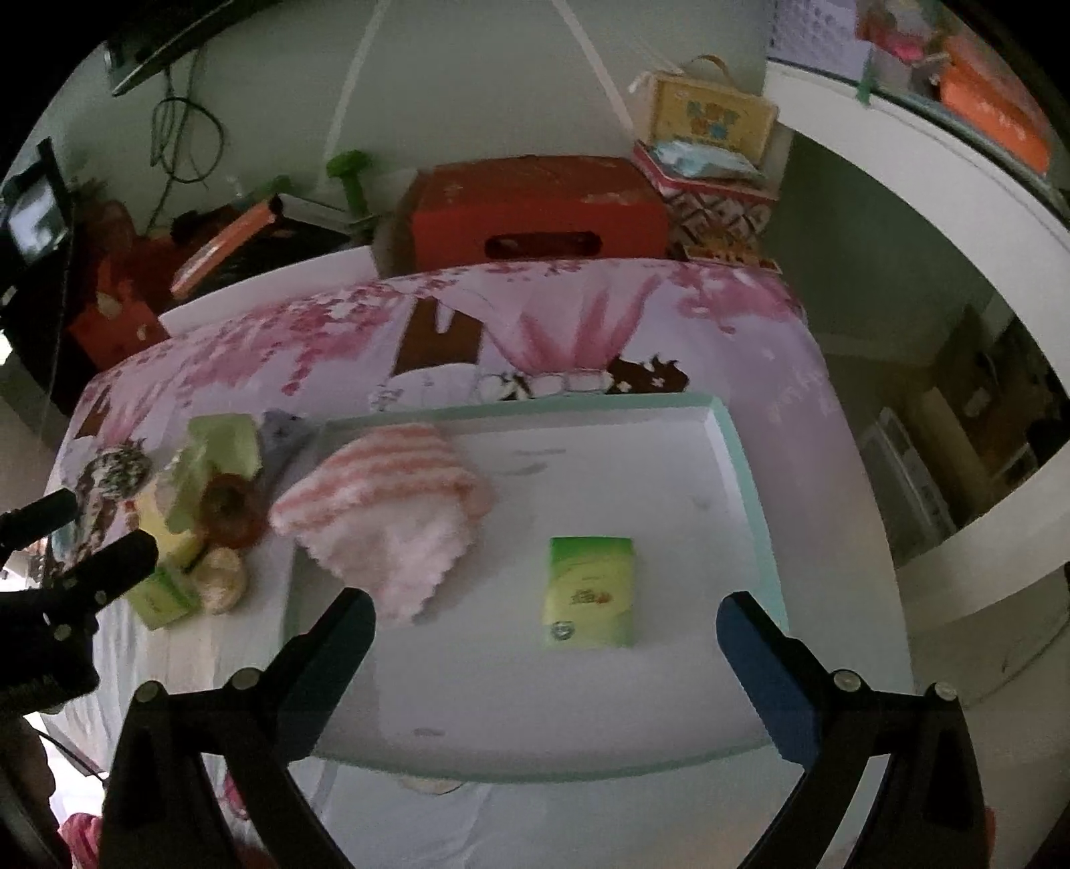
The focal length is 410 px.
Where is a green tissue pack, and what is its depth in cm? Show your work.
Position in the image: (588, 592)
Endpoints: (546, 592), (632, 592)
Size in the image = 632 - 546 = 86 px
Physical size ~ 4.7 cm
Depth = focal length * physical size / size in the image = 410 * 4.7 / 86 = 22.4 cm
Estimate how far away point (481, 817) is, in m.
0.171
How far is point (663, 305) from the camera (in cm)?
37.0
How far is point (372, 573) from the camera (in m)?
0.230
